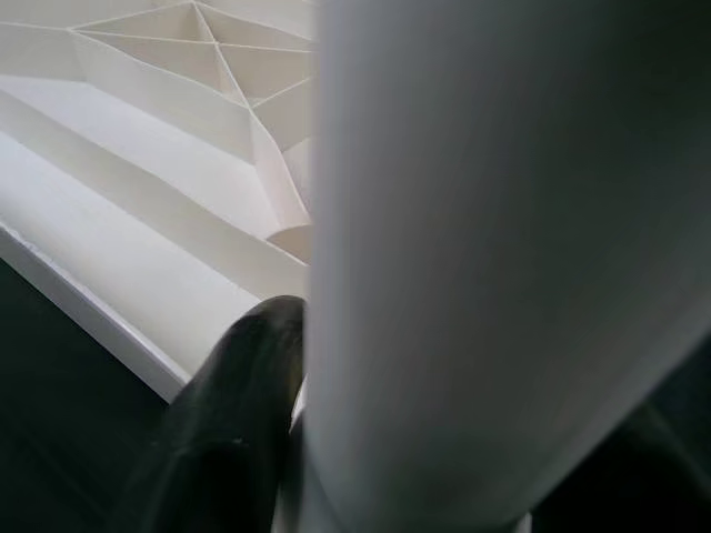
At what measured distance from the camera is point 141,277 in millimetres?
165

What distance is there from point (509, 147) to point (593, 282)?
32 mm

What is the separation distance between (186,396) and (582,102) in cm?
8.2

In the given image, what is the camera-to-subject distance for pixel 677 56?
62 mm

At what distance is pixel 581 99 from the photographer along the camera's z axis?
80 millimetres

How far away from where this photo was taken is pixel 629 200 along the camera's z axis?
7.9 centimetres

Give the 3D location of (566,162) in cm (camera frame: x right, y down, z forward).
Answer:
(3.8, -1.8, 8.2)

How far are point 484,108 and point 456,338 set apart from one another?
0.119 ft

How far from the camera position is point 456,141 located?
0.07 meters

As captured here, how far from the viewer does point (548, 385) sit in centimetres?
7.5

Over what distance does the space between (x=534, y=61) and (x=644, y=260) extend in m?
0.04

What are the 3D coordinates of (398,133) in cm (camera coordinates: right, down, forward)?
(0.8, -2.4, 8.5)

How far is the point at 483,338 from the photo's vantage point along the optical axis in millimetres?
77

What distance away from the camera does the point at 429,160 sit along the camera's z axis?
0.08 m

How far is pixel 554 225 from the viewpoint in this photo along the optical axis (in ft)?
0.28

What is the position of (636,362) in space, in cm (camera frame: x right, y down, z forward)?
(4.6, 1.7, 7.3)

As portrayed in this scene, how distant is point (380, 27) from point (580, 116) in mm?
39
